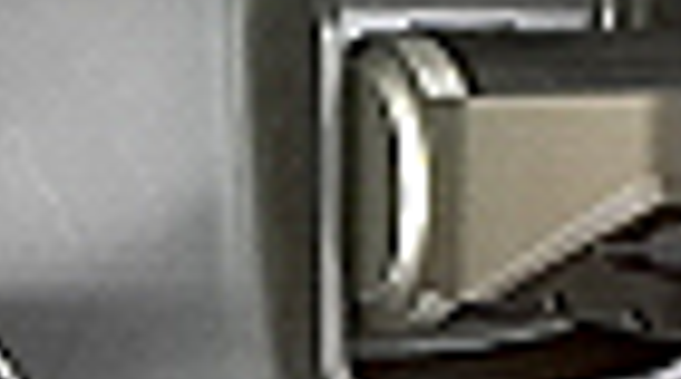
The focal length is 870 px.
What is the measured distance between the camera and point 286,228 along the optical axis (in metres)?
0.38

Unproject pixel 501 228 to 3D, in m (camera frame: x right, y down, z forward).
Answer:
(0.056, 0.014, 0.318)

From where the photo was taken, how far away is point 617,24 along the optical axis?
1.606 feet

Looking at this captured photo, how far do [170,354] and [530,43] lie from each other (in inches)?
8.02

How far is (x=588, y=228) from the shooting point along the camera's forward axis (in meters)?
0.29

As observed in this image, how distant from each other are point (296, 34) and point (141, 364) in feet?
0.52

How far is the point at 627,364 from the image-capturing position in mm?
450

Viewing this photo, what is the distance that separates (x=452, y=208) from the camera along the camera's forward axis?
33.5 cm

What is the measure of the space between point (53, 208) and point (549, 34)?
225 millimetres

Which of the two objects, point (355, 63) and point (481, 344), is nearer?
point (355, 63)

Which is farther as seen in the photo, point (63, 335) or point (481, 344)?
point (481, 344)

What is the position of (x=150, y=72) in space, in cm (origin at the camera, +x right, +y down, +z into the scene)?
(-8.3, -5.1, 37.9)

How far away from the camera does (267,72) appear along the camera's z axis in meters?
0.39

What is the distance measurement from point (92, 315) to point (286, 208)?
0.10m

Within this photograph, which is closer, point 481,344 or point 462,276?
point 462,276

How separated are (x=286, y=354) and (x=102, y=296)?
8.7cm

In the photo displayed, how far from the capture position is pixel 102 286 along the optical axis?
36.5 cm

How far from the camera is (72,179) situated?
36.3 centimetres

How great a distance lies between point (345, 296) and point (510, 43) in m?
0.13

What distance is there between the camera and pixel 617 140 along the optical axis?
0.29 m

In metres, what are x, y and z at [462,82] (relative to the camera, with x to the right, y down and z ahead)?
(0.047, -0.042, 0.362)
